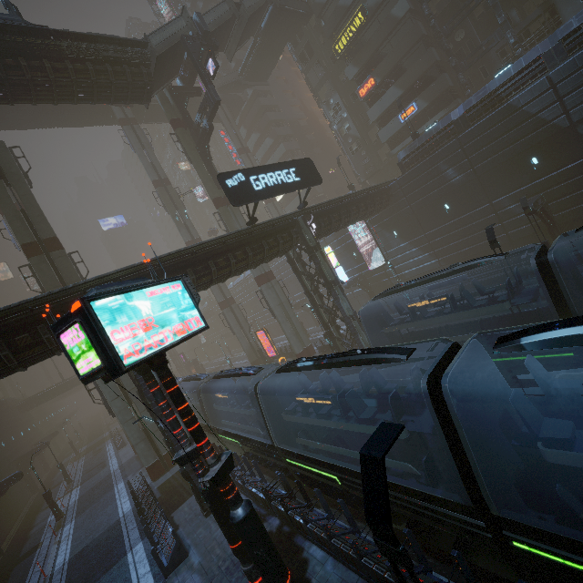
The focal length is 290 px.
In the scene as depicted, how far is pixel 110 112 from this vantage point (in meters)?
40.8

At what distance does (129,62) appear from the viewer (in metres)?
22.9

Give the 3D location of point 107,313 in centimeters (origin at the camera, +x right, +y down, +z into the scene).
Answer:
(-338, 41, 537)

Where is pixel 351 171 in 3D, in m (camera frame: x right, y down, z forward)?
(12.59, -25.29, 61.53)

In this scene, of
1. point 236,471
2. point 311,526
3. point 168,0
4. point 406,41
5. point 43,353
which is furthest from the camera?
point 168,0

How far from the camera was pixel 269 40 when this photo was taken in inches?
1551

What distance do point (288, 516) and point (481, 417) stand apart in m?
7.97

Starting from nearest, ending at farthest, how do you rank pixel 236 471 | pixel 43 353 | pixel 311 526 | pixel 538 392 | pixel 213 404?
pixel 311 526 → pixel 538 392 → pixel 43 353 → pixel 236 471 → pixel 213 404

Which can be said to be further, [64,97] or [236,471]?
[64,97]

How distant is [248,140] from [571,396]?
64.6m

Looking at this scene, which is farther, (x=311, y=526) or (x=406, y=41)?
(x=406, y=41)

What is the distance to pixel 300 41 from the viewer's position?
41.6 m

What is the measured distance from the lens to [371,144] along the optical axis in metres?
41.7

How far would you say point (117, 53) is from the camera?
72.5ft

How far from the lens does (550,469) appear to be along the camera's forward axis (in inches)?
260

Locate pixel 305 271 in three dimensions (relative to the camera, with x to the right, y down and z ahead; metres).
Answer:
(1.18, -1.63, 24.31)

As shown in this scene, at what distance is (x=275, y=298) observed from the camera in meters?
30.3

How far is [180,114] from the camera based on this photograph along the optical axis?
30109 millimetres

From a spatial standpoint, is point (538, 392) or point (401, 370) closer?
point (538, 392)

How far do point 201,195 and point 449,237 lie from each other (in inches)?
2557

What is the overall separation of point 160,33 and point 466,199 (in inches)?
1182

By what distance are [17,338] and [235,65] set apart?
194ft

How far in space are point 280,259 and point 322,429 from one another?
35.9 metres
